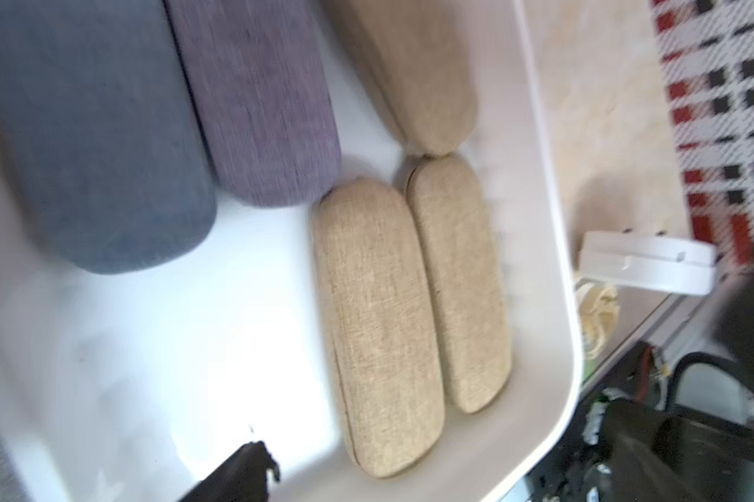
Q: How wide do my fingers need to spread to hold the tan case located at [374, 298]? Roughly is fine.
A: Approx. 6cm
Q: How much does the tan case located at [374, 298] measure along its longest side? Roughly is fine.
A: Approx. 16cm
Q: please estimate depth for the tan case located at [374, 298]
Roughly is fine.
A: Approx. 21cm
